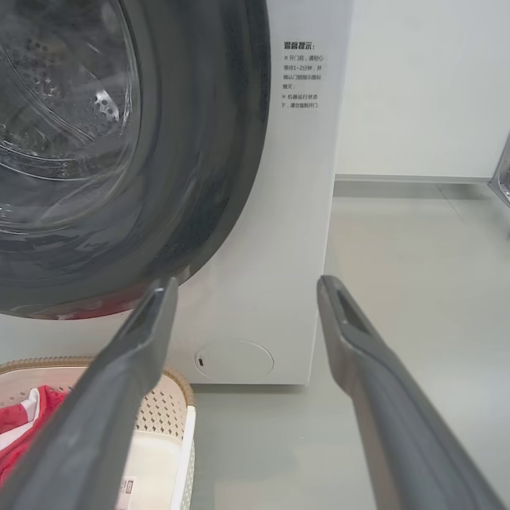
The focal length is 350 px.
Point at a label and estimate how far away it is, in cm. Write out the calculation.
Location: (302, 68)
Opposite edges: (282, 75), (324, 76)
Size in the image = √((324 - 282)² + (76 - 75)²) = 42 px
Real size ≈ 3.2 cm
Depth = focal length × real size / size in the image = 350 × 3.2 / 42 = 26.7 cm
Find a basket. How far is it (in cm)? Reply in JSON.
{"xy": [161, 453], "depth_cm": 46.1}
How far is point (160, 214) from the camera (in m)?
0.320
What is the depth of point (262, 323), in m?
0.442
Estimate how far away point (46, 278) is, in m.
0.363
